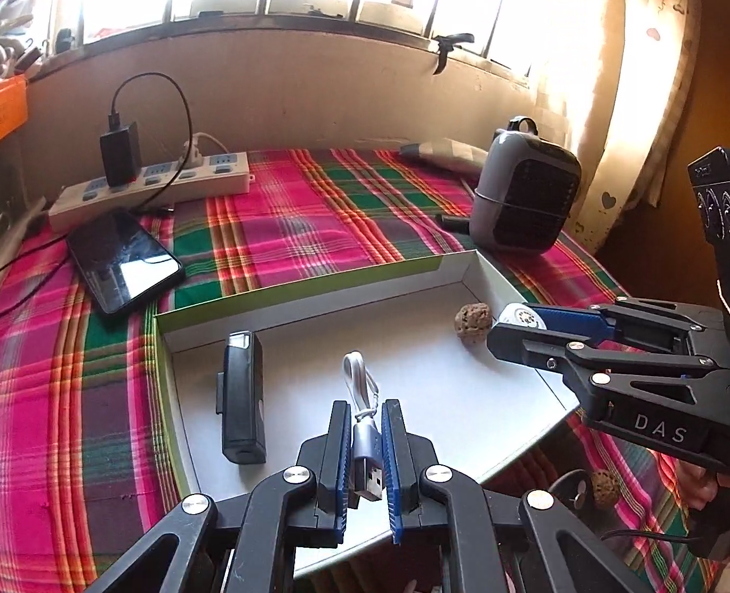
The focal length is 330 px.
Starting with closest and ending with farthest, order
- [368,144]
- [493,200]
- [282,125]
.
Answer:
[493,200]
[282,125]
[368,144]

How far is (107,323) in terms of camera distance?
0.183 meters

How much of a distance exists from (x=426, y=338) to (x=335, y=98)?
1.422 ft

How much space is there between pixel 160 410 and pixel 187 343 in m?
0.045

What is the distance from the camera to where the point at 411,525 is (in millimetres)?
58

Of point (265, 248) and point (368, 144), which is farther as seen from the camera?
point (368, 144)

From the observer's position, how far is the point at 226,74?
36.6cm

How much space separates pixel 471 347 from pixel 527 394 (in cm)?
5.4

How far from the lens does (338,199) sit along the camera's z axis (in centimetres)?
36.0

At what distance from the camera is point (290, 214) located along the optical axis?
0.317 meters

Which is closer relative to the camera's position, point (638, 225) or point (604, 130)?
point (604, 130)

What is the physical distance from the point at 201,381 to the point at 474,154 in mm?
479

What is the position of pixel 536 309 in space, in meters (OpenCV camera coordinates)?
(0.096, 0.006, 0.166)

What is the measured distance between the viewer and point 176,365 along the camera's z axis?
17.3 centimetres

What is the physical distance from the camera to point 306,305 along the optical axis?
21.0 cm

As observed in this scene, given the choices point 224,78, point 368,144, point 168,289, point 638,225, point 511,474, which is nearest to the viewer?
point 511,474

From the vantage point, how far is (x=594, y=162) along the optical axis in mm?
415

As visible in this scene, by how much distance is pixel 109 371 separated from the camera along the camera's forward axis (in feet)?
0.522

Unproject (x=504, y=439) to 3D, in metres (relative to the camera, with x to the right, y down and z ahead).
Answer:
(0.087, 0.087, 0.177)

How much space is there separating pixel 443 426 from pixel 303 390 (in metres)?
0.085

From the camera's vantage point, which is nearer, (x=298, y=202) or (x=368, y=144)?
(x=298, y=202)

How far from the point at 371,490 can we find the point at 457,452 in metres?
0.093

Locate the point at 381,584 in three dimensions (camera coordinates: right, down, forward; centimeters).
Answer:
(0.8, 13.3, 10.9)
